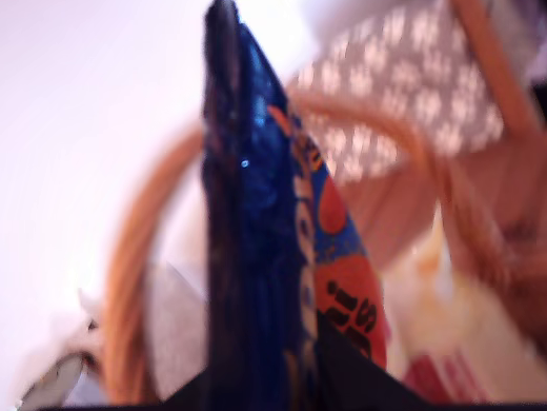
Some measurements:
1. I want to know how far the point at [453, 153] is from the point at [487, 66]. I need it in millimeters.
Estimated: 107 millimeters.
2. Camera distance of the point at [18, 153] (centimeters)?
Somewhere near 55.1 centimeters.
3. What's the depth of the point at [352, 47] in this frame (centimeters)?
That's 58.1 centimeters.
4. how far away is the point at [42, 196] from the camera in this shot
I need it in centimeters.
Roughly 56.0 centimeters from the viewpoint.
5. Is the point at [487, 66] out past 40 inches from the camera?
nope
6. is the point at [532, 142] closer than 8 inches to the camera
nope
